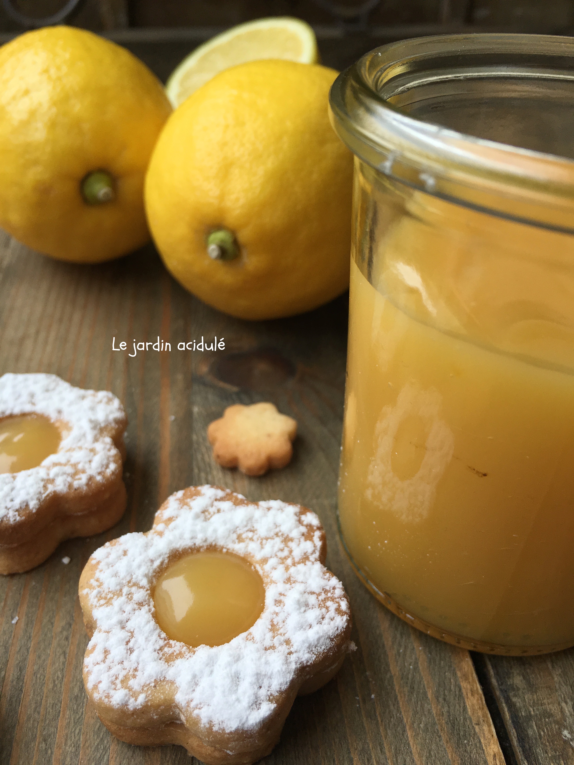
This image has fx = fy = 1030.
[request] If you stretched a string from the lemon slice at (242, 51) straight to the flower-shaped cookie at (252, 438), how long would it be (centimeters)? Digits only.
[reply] 14.2
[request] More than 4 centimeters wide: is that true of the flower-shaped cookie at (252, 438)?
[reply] no
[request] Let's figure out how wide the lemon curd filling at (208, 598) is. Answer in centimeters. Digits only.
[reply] 1.9
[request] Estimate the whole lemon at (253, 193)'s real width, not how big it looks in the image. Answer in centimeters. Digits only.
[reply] 6.2
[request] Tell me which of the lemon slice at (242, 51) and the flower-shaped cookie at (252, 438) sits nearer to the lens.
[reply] flower-shaped cookie
